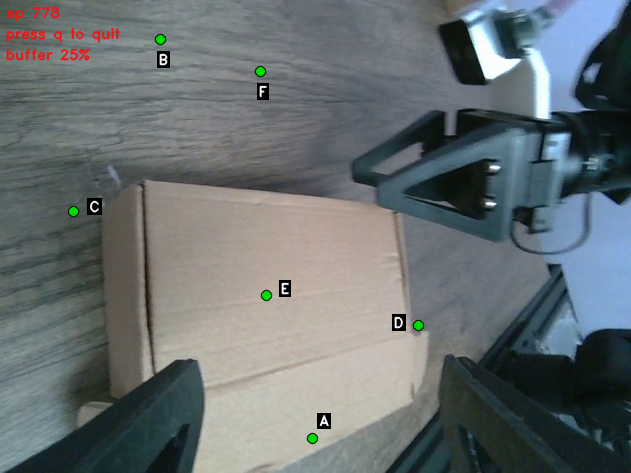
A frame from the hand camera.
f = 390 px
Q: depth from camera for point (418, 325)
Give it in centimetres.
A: 36.5 centimetres
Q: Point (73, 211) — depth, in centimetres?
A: 18.9 centimetres
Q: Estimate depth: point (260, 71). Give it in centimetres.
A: 28.8 centimetres
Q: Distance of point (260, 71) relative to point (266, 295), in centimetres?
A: 18.3 centimetres
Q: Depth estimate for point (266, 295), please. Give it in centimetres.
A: 19.0 centimetres
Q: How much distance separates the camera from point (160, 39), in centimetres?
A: 23.8 centimetres
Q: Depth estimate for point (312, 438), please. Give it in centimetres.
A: 20.1 centimetres
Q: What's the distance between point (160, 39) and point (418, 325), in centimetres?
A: 30.9 centimetres
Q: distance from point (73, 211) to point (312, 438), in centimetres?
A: 16.7 centimetres
